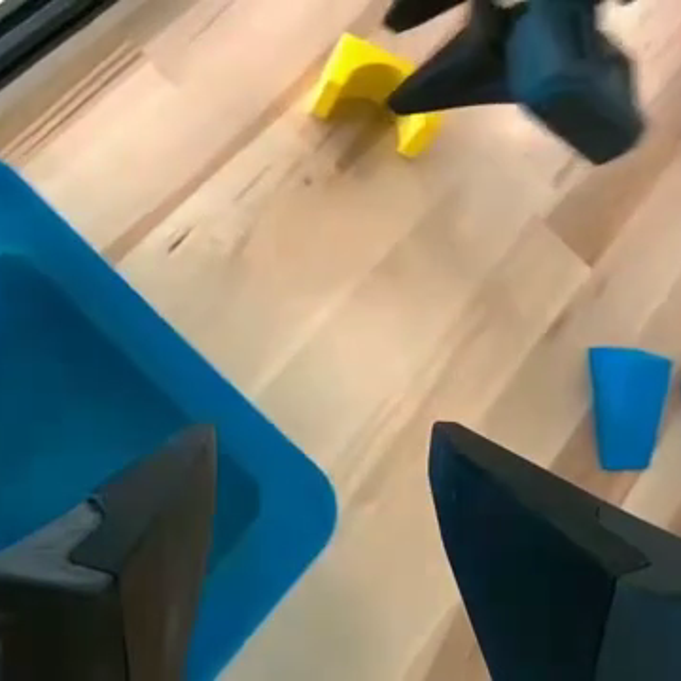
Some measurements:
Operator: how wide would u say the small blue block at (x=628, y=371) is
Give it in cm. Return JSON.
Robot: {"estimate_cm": 3}
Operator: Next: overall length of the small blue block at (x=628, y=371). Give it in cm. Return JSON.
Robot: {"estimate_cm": 6}
